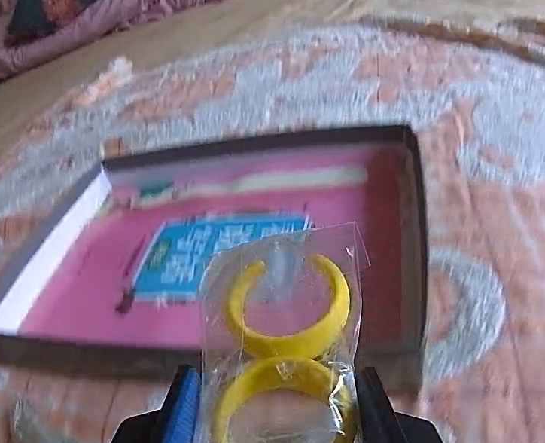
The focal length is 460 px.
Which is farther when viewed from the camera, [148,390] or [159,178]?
[159,178]

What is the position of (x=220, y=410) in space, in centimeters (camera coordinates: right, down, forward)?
(-1.4, 4.9, 11.2)

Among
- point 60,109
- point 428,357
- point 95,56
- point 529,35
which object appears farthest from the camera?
point 95,56

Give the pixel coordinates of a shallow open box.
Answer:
[412, 238]

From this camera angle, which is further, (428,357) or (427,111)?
(427,111)

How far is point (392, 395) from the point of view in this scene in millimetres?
216

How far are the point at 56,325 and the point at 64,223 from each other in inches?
4.32

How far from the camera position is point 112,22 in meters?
1.440

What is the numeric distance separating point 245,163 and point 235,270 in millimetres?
281

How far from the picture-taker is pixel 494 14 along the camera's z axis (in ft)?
2.338

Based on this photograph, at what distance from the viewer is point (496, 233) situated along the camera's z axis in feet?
0.929

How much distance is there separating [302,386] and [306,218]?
9.32 inches

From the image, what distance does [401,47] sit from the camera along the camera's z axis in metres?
0.636

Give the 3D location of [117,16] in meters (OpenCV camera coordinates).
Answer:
(-0.530, -0.716, 1.430)

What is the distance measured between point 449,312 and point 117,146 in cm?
45.0

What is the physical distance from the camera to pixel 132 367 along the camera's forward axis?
9.71 inches

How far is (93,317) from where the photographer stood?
1.025 ft

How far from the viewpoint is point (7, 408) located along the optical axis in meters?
0.262
